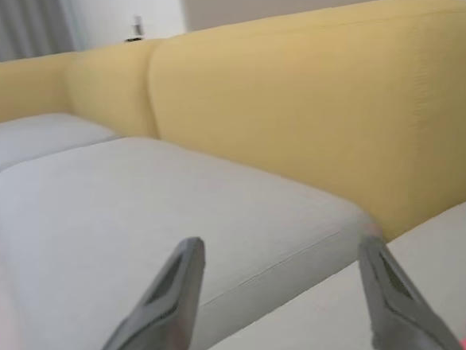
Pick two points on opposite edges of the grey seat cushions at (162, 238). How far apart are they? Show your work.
Actual size ≈ 54.4 cm
Endpoints: (15, 295), (304, 184)
Size in the image = √((304 - 15)² + (295 - 184)²) = 310 px
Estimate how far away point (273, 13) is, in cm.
124.9
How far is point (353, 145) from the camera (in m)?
0.750
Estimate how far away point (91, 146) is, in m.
1.285
